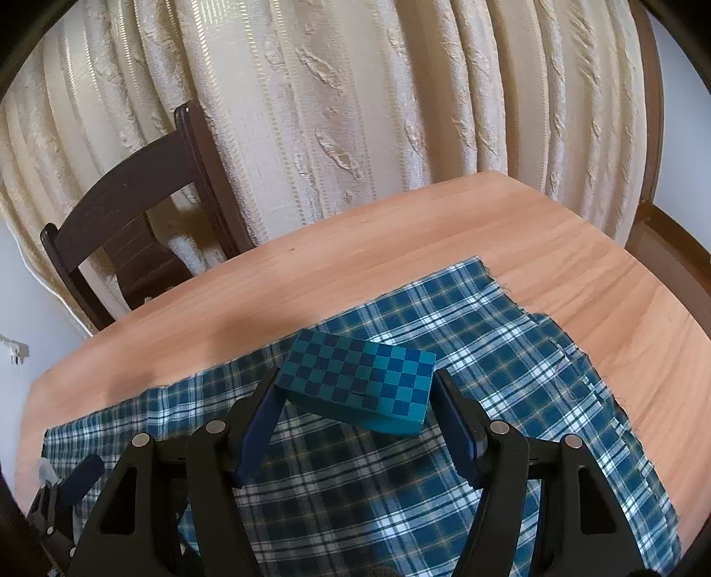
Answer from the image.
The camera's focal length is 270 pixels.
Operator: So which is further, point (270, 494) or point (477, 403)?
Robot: Point (270, 494)
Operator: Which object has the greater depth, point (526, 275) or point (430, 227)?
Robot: Point (430, 227)
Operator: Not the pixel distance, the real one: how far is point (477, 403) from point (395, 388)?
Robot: 0.030 meters
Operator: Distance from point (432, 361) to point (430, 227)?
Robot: 0.208 meters
